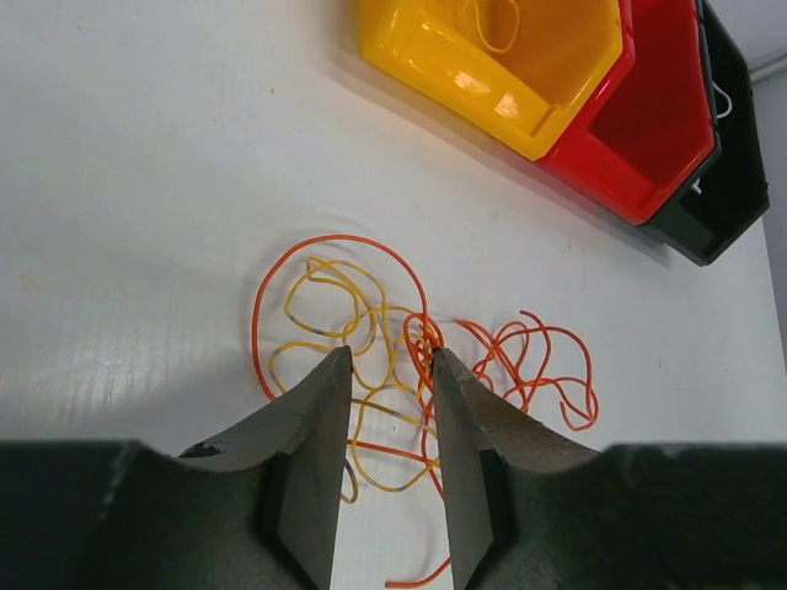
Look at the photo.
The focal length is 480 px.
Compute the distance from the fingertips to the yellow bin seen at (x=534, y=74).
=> around 8.1 inches
